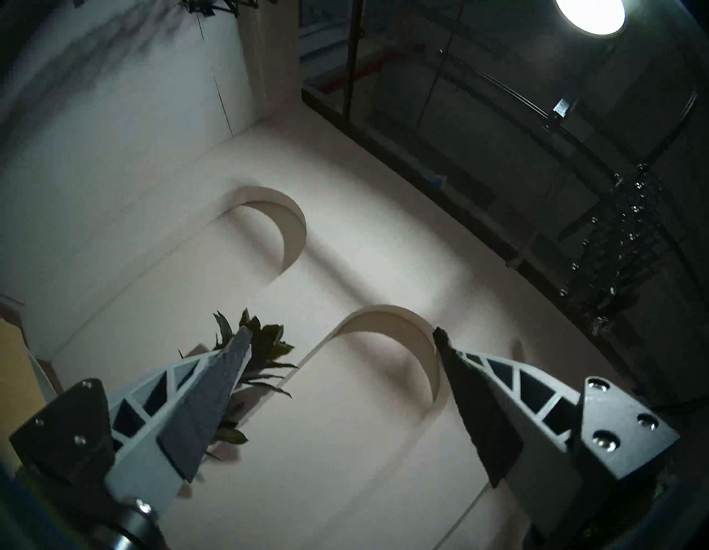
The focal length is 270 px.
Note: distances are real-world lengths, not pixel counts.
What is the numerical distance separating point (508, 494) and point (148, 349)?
259.3 cm

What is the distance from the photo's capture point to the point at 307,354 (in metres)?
1.566

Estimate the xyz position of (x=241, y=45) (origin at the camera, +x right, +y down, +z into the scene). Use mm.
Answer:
(-719, -1549, 1584)

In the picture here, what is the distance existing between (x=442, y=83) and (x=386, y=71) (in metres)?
0.504

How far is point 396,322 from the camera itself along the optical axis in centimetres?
187.8

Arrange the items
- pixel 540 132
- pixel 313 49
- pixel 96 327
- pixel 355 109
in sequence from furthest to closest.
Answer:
1. pixel 313 49
2. pixel 355 109
3. pixel 96 327
4. pixel 540 132

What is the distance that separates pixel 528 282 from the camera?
1885 mm

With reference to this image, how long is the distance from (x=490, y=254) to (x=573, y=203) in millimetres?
653

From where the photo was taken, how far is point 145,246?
1.712m

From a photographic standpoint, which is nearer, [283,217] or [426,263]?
[426,263]

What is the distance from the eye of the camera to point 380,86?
1992mm

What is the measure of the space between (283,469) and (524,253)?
2.169m

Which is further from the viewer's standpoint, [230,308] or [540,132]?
[230,308]

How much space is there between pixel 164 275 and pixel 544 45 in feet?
8.708

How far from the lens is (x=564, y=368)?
5.410ft

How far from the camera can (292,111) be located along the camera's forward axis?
2.304 meters

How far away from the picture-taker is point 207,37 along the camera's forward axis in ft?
4.503

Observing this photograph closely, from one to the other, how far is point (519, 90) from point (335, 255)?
145.1cm

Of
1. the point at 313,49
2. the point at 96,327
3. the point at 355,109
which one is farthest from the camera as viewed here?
the point at 313,49

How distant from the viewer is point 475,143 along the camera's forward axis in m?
1.778

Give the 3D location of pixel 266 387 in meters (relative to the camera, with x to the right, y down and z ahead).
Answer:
(-0.414, 0.586, 1.342)

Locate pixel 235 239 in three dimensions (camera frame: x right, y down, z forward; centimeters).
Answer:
(-85.3, -25.9, 201.0)

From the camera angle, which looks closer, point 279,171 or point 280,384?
point 280,384
